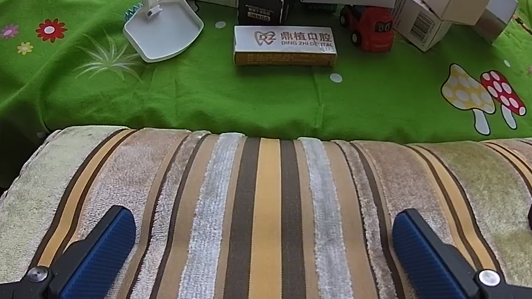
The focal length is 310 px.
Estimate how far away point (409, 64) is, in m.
0.249
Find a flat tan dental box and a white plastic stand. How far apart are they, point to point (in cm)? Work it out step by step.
Flat tan dental box: at (285, 45), depth ≈ 22.7 cm
White plastic stand: at (161, 28), depth ≈ 23.2 cm
Offset across the image ≈ 10.0 cm
Depth offset = 23.2 - 22.7 = 0.5 cm
Straight-line distance = √(offset across the image² + depth offset²) = √(10.0² + 0.5²) = 10.0 cm
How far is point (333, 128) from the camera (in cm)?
20.6
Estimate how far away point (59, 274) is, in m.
0.064
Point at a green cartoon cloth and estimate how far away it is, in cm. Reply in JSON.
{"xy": [219, 95], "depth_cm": 21.6}
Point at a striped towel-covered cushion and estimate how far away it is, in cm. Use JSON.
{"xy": [269, 225], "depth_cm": 11.3}
